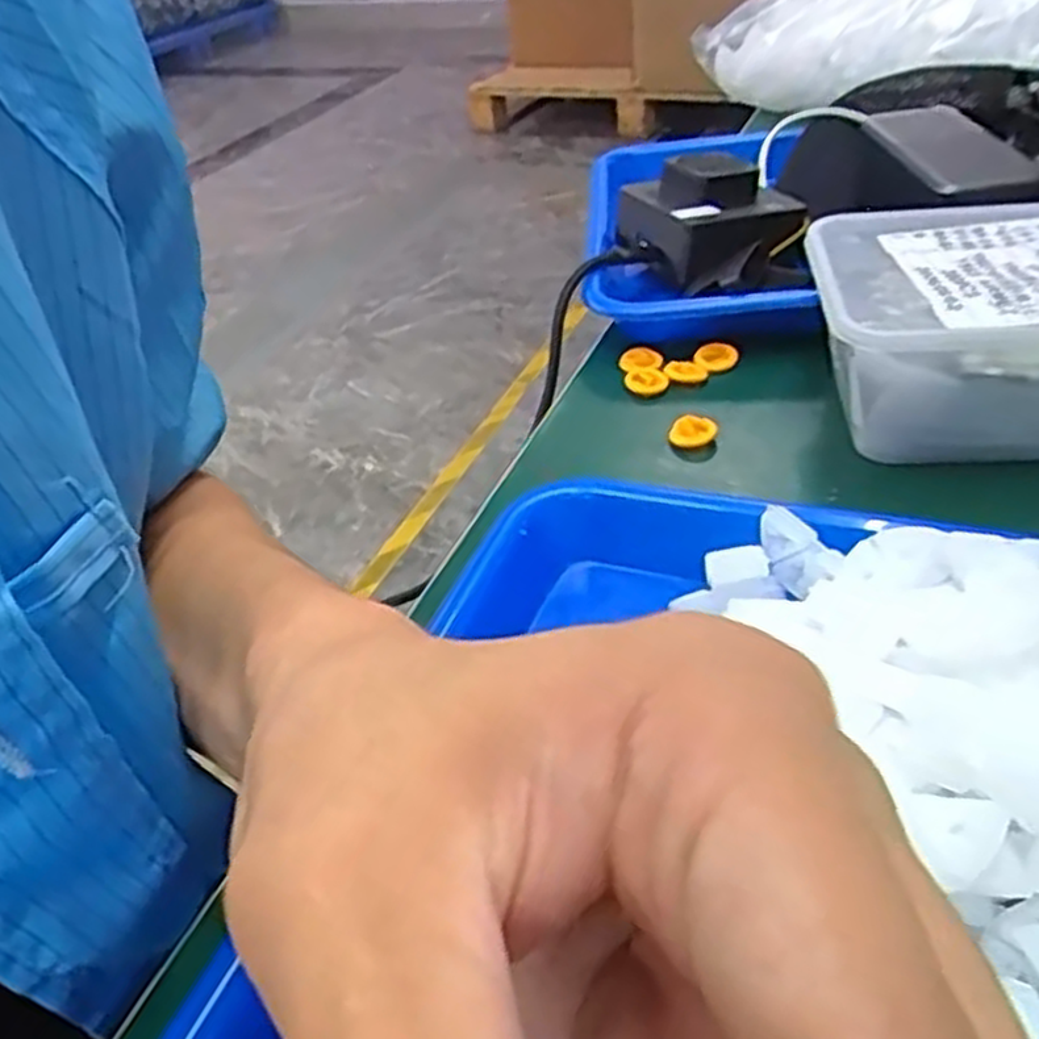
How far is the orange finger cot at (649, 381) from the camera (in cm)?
44.6
